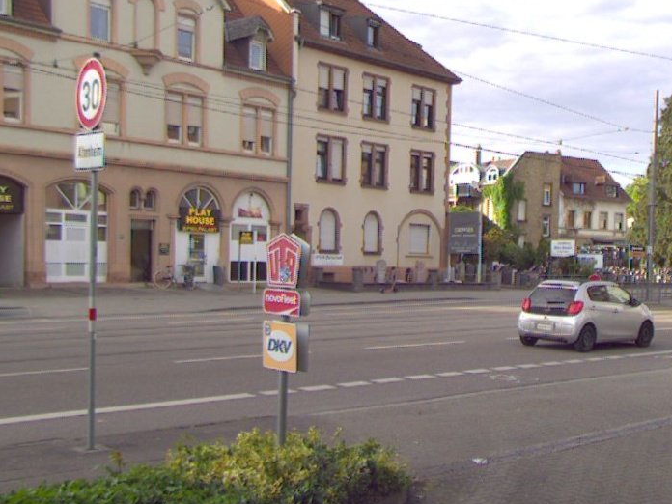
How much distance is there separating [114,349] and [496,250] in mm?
50746

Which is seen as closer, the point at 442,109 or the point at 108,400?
the point at 108,400

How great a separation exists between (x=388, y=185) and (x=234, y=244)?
10.7 m

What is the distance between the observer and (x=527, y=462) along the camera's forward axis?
8006mm

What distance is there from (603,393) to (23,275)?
28.2 meters

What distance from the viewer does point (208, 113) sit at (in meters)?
42.0

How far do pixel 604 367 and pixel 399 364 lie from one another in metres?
3.52

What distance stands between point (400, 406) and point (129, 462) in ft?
14.2

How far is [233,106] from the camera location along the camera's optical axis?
42.9 metres

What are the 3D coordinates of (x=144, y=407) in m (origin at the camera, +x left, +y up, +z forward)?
(2.15, -1.70, 10.83)

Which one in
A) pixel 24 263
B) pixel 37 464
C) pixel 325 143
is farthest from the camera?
pixel 325 143

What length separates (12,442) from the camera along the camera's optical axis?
8512 mm

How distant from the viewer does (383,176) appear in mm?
50127

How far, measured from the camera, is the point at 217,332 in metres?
19.8

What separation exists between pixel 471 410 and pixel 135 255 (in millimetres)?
30493

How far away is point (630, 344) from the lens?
1947cm

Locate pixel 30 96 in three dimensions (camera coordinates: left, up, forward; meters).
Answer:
(11.16, 5.45, 36.23)

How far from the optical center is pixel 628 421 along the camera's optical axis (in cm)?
1012

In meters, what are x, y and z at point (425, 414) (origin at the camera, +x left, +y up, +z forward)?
(-1.01, -1.74, 10.48)

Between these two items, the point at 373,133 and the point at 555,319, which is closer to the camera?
the point at 555,319

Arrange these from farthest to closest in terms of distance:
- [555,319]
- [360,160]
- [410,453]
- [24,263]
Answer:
[360,160] > [24,263] > [555,319] > [410,453]

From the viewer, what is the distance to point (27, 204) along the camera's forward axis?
36223 mm
